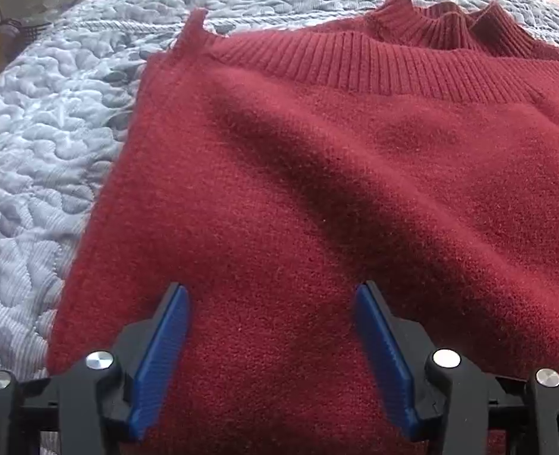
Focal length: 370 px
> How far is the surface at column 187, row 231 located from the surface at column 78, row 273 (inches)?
The distance is about 1.8 inches.
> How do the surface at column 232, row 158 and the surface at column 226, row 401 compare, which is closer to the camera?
I'd say the surface at column 226, row 401.
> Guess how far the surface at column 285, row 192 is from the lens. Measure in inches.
It's 6.2 inches away.
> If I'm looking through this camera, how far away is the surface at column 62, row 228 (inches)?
The depth is 6.6 inches.
